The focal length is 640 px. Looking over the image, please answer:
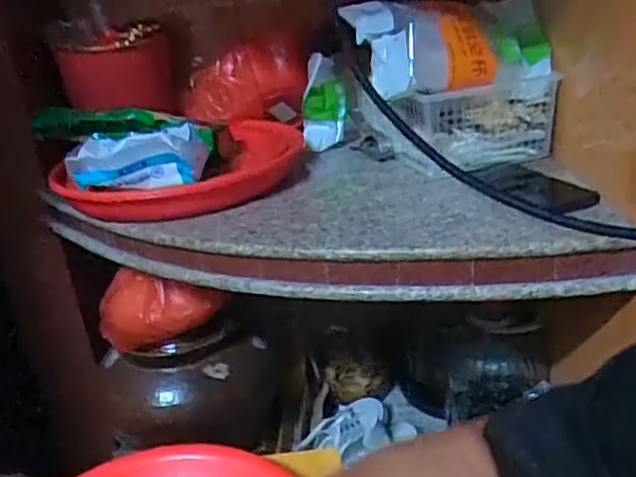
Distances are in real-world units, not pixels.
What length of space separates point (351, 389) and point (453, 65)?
0.641 meters

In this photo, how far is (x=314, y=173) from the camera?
92.9 centimetres

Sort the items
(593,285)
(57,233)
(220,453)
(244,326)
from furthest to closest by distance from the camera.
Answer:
(244,326) > (57,233) > (593,285) > (220,453)

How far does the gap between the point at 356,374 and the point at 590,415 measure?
2.809ft

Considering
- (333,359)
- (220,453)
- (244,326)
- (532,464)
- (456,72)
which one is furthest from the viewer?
(333,359)

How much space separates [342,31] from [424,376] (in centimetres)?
58.9

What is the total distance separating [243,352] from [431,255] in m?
0.503

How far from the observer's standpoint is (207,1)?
728 mm

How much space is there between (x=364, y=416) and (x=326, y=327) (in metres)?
0.171

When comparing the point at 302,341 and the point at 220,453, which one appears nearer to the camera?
the point at 220,453

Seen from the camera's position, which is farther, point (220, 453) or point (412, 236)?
point (412, 236)

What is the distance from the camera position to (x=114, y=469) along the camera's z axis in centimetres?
51.3

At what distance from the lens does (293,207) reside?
0.795 metres

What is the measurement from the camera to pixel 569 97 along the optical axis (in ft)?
2.864

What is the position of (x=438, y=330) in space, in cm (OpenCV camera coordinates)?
(18.7, 14.4, 101.2)

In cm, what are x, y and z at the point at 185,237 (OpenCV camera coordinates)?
(-15.3, -0.2, 74.1)

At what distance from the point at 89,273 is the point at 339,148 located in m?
0.428

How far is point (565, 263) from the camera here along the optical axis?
2.148 feet

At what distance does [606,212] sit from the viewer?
0.706 m

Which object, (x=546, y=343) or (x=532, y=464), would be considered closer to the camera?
(x=532, y=464)

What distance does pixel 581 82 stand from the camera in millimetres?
874

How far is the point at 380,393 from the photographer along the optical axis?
4.027 feet

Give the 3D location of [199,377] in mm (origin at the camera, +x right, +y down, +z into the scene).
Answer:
(-178, 210, 972)
